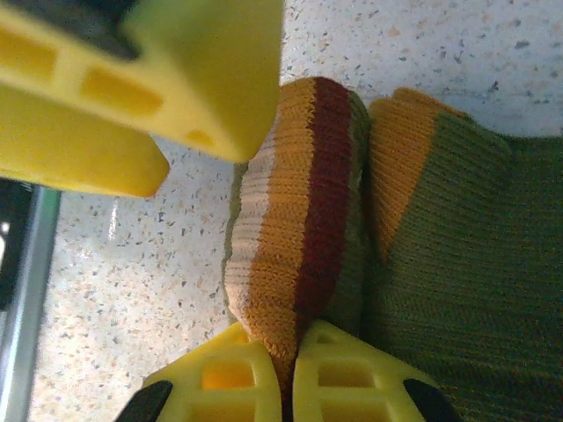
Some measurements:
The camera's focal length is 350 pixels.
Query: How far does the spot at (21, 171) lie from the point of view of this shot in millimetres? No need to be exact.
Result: 95
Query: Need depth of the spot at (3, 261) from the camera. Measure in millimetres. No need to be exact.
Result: 213
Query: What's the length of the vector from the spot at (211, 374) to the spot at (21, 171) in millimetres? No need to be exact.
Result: 78
